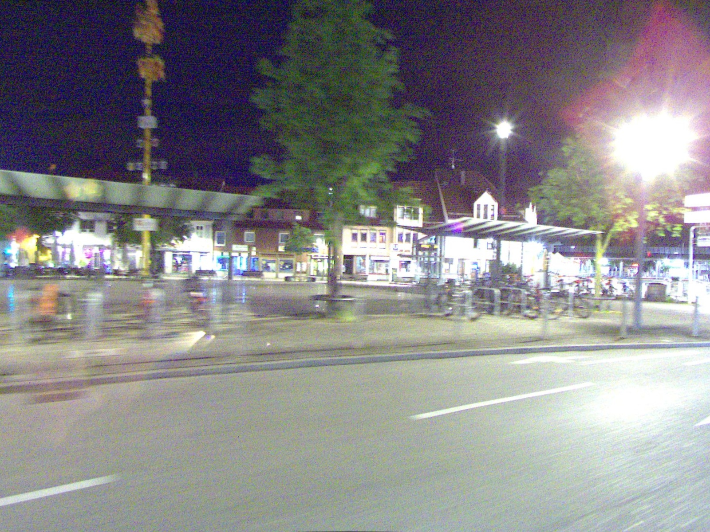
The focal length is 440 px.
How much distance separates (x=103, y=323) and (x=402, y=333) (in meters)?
6.09

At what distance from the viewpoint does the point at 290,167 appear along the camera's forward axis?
9.92 metres

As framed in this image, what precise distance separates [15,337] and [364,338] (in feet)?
19.5

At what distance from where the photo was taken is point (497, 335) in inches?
345

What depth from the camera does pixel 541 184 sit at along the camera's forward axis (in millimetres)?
17762

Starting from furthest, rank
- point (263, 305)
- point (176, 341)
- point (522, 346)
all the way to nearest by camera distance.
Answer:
point (263, 305)
point (522, 346)
point (176, 341)

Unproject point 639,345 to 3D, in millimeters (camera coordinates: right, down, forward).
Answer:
(5628, 1517, 8706)

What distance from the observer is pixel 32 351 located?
21.3 feet

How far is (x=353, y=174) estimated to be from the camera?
10.3 metres

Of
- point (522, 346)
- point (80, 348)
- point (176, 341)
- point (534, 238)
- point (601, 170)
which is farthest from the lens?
point (601, 170)

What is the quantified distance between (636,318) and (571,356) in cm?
617

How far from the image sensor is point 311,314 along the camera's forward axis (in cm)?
1076

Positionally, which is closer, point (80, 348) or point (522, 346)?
point (80, 348)

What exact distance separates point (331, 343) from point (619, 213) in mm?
12308

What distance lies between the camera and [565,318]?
11640 millimetres

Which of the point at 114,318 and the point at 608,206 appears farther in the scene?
the point at 608,206

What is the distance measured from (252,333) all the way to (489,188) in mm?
52508

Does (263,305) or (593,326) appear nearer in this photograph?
(593,326)

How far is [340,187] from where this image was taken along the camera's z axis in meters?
10.6

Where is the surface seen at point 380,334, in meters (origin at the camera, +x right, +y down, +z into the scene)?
(0.50, 1.28, 8.42)

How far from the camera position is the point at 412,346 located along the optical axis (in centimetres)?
760

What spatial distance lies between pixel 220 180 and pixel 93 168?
50.9ft

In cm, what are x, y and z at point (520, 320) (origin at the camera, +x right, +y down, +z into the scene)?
(412, 131, 1091)
